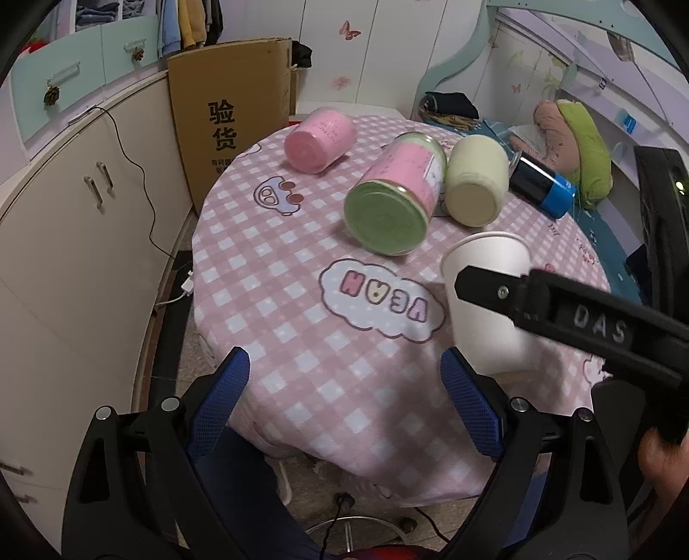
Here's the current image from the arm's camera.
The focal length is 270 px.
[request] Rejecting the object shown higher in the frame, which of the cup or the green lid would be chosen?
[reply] the cup
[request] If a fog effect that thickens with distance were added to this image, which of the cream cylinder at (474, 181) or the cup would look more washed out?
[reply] the cream cylinder
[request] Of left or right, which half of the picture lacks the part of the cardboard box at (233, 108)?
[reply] right
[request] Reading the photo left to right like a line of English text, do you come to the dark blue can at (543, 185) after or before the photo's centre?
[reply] after
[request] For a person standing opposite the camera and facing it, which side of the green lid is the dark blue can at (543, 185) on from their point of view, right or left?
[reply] left
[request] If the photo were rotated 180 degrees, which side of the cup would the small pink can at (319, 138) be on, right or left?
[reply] right
